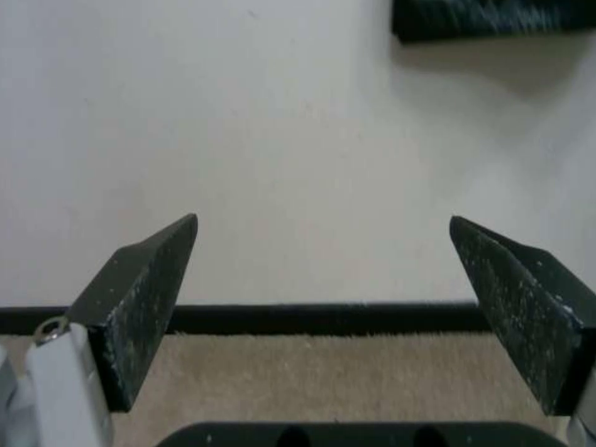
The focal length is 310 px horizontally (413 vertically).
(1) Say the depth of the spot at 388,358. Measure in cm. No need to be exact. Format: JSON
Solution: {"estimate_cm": 55}
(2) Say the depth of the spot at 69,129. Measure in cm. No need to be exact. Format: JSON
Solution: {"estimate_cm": 48}
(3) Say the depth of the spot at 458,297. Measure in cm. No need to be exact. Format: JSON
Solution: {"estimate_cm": 55}
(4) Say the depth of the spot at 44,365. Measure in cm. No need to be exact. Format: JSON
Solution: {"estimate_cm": 6}
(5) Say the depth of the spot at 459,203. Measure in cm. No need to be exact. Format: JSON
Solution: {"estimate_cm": 48}
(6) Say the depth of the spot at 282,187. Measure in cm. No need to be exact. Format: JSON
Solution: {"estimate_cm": 49}
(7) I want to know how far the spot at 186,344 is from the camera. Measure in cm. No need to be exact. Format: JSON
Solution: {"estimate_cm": 60}
